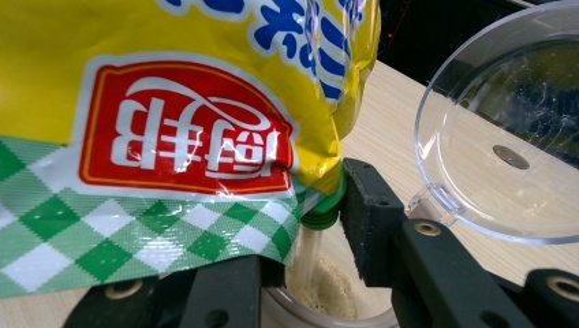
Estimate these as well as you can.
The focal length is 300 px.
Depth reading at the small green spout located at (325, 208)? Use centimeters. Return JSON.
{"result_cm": 9.1}

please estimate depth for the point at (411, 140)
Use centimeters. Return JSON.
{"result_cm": 37.2}

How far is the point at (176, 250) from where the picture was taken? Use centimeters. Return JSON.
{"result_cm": 6.2}

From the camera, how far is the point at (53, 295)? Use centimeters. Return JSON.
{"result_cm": 15.8}

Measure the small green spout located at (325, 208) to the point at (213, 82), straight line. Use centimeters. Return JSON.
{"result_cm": 4.9}

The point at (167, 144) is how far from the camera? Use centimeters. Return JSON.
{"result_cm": 6.5}

